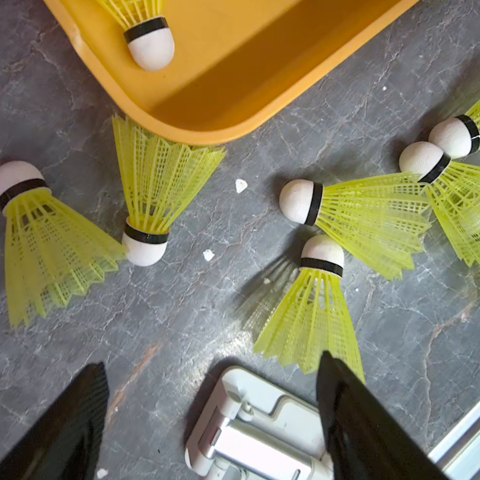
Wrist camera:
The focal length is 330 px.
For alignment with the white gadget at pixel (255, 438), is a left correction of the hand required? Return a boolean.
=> False
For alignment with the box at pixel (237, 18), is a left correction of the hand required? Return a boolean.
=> False
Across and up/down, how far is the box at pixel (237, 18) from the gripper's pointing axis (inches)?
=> Aligning the claw with the box at pixel (237, 18) in the gripper frame takes 0.6 inches right and 3.4 inches up.
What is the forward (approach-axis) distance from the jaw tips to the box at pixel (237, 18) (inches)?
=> In the gripper's forward direction, the gap from the tips to the box at pixel (237, 18) measures 7.1 inches.
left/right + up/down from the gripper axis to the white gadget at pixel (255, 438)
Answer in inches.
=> The in-plane displacement from the gripper axis to the white gadget at pixel (255, 438) amounts to 1.0 inches right and 5.0 inches down.
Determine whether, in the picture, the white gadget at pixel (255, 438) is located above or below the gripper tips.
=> In the picture, the white gadget at pixel (255, 438) is below the gripper tips.
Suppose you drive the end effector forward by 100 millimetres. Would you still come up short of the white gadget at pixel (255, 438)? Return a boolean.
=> False
